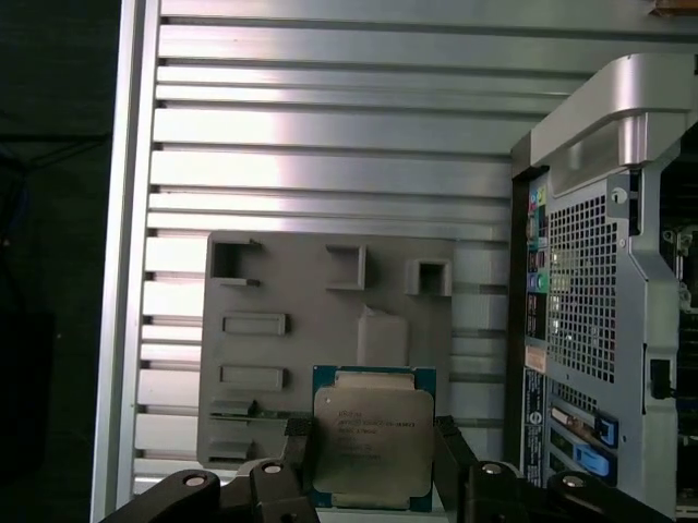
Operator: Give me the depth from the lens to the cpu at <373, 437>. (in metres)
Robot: Close to 0.152 m.
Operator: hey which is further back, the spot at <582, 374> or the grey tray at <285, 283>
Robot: Probably the grey tray at <285, 283>.
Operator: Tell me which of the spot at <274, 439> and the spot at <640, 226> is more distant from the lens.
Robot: That's the spot at <274, 439>.
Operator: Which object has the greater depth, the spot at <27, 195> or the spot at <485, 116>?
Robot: It would be the spot at <27, 195>.
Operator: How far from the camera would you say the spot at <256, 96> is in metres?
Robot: Maybe 0.398 m.
